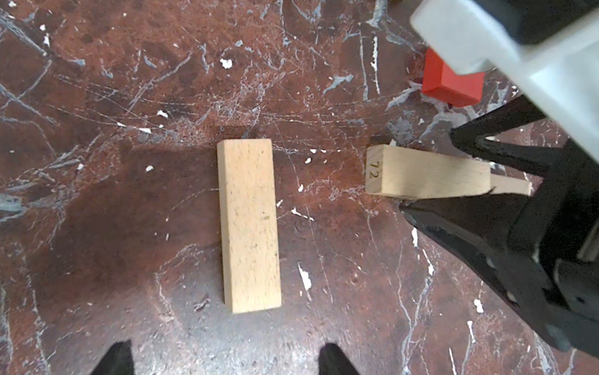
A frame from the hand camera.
Prompt: Camera distance of the spot at pixel <281, 226>?
a: 7.7 inches
b: 12.0 inches
Response: a

Prompt: Estimate depth: the spot at pixel <572, 335>.
a: 1.4 inches
b: 2.9 inches
c: 0.7 inches
d: 6.1 inches
Response: d

Prompt: nearer the camera? the spot at pixel <207, 74> or the spot at pixel <319, 67>
a: the spot at pixel <319, 67>
b: the spot at pixel <207, 74>
Response: b

Prompt: How far off is the spot at pixel <91, 43> from whoever took this picture?
a: 6.1 inches
b: 9.0 inches
Response: a

Prompt: From the spot at pixel <281, 226>, how far is the spot at pixel <92, 132>?
a: 4.1 inches
b: 8.0 inches
c: 15.6 inches
Response: a

